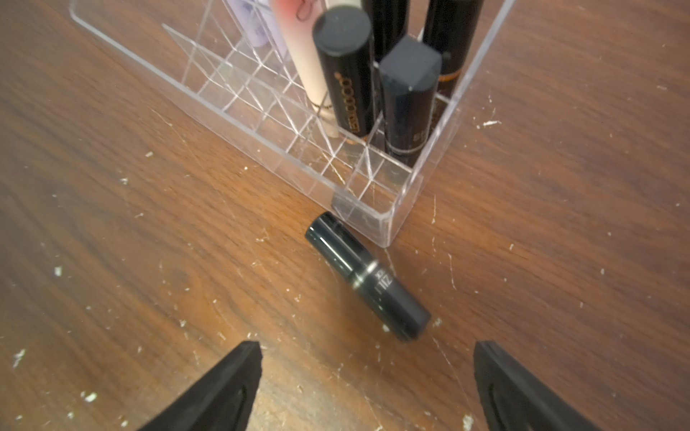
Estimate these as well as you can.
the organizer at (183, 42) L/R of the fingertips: left
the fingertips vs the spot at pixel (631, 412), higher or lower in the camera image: higher
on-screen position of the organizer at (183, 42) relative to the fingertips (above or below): above
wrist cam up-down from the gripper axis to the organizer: 5 inches up
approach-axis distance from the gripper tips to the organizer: 7 inches
